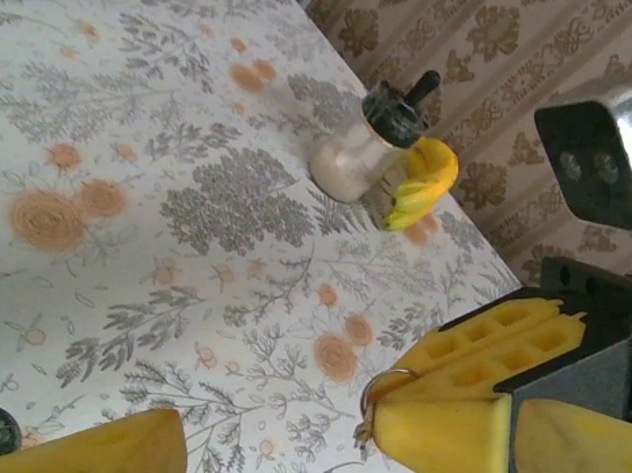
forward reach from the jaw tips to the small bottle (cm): 39.1
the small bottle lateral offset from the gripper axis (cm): right 3.1
